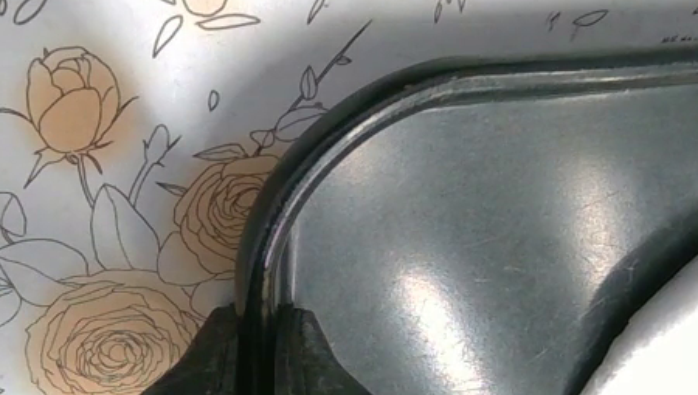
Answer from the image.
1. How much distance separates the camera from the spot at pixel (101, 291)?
Looks like 13.2 centimetres.
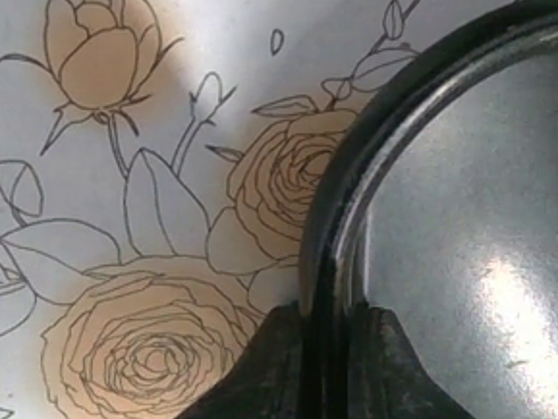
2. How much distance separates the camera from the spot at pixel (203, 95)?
Looks like 12.6 centimetres.
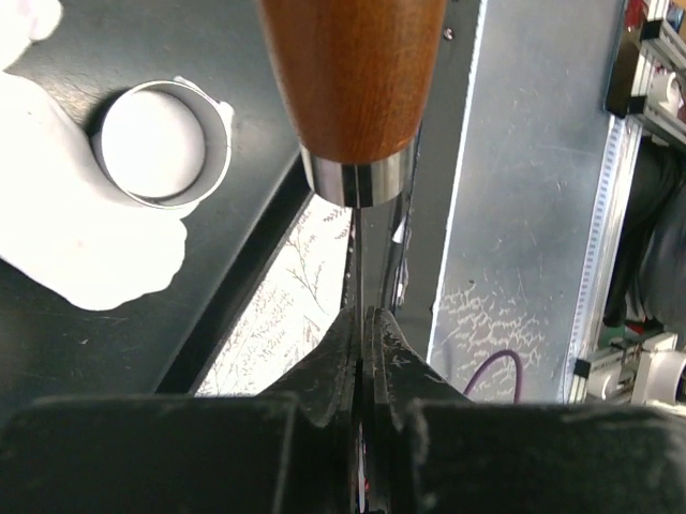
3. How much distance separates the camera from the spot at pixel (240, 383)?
Looks like 36.0 centimetres.
